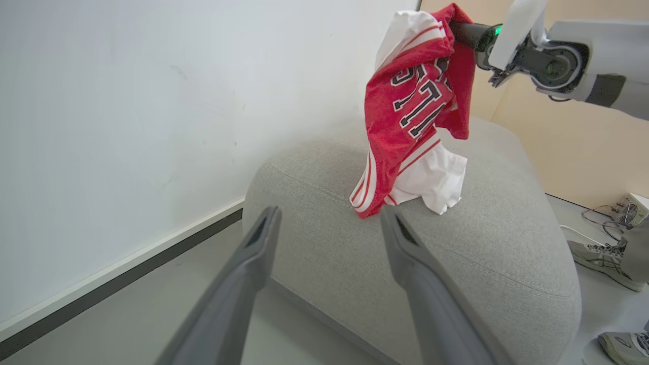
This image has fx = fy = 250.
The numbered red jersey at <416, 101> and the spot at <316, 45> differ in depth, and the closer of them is the numbered red jersey at <416, 101>.
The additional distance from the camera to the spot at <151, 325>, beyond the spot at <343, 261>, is 9 cm.
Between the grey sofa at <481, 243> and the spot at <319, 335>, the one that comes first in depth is the grey sofa at <481, 243>.
